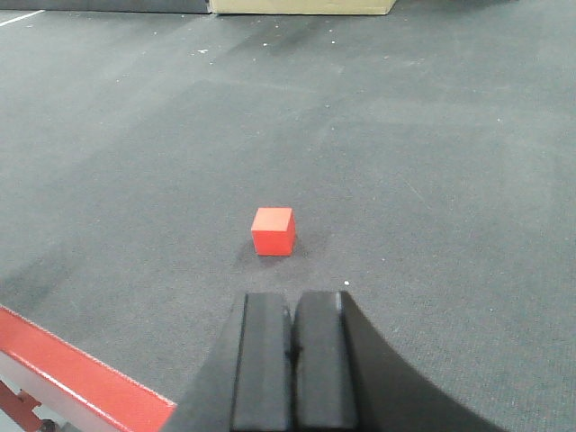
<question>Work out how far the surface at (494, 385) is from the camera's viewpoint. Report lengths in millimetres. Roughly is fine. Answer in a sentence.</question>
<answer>In camera coordinates, the surface at (494, 385) has a depth of 314 mm.</answer>
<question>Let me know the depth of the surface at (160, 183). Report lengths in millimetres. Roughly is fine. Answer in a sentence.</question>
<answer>Along the camera's viewing axis, the surface at (160, 183) is 573 mm out.</answer>
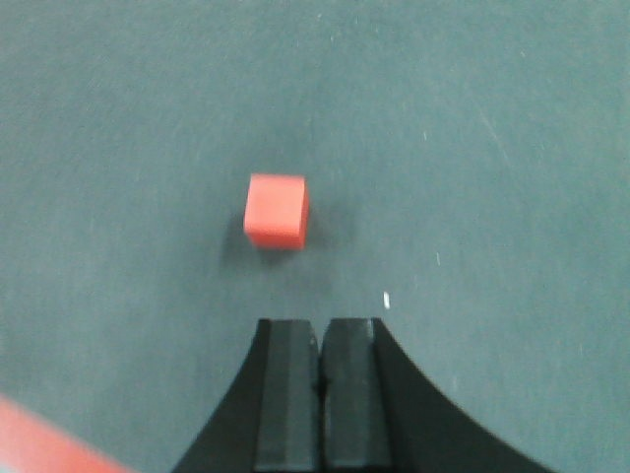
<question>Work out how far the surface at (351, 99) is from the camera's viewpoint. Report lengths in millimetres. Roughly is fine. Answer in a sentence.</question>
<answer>In camera coordinates, the surface at (351, 99) has a depth of 372 mm.</answer>
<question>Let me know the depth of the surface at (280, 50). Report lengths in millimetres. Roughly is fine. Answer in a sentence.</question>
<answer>Along the camera's viewing axis, the surface at (280, 50) is 391 mm out.</answer>
